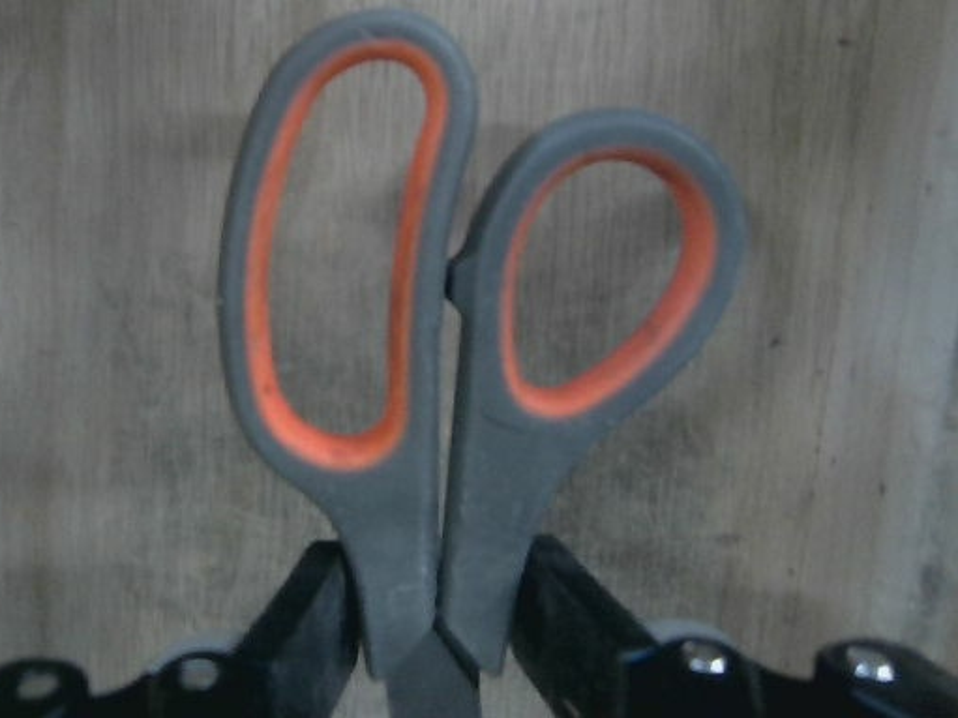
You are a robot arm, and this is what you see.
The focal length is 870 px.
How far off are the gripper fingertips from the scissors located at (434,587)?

Roughly 3.4 cm.

